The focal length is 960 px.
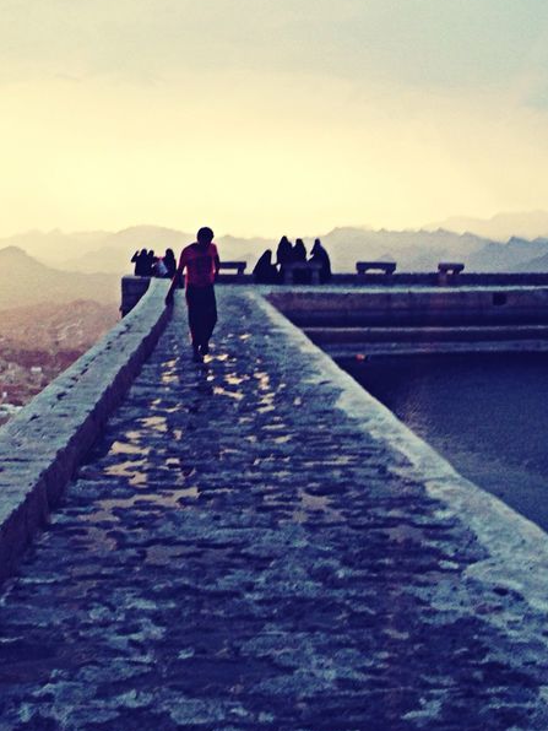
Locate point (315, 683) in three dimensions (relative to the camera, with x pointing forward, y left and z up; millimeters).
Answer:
(3617, -156, -1194)

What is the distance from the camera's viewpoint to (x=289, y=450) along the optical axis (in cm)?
761

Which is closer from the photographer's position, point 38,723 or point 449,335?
point 38,723

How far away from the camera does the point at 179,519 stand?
5.78 meters

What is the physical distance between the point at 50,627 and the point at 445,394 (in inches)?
465

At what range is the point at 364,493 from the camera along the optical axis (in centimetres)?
635

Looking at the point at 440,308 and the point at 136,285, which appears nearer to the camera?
the point at 440,308

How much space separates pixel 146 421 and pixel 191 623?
190 inches

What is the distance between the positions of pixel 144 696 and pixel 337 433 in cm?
483

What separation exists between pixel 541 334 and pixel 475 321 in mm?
1446

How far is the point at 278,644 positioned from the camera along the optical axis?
3.96 m

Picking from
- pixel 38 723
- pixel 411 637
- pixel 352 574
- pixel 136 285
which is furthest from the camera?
pixel 136 285

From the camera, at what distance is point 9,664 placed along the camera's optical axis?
3.82m

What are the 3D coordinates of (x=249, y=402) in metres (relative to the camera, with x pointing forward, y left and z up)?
(9.68, 0.25, -0.38)

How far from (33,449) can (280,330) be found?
960cm

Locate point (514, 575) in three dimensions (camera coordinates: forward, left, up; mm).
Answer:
(4735, -1181, -1035)

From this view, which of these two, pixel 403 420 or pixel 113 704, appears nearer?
pixel 113 704

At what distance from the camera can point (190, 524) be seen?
5679 millimetres

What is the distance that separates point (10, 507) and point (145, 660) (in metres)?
1.69

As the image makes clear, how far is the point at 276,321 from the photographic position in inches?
679

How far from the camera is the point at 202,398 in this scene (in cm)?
1002

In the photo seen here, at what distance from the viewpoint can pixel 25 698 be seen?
3.53 m

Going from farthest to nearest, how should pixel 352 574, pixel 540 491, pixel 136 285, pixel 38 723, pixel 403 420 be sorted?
pixel 136 285
pixel 403 420
pixel 540 491
pixel 352 574
pixel 38 723
